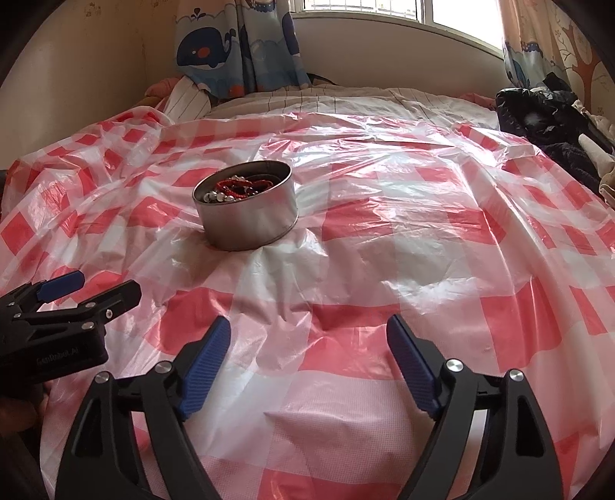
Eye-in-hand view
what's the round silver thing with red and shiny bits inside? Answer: an open metal tin
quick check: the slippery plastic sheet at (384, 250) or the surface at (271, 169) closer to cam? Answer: The slippery plastic sheet at (384, 250)
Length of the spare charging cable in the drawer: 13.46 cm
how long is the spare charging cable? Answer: 13.46 cm
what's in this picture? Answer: A gripper's jaws are over a shiny red and white checked sheet with a round metal tin on it, with a window and patterned curtains behind.
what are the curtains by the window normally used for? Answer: Blocking light and giving privacy.
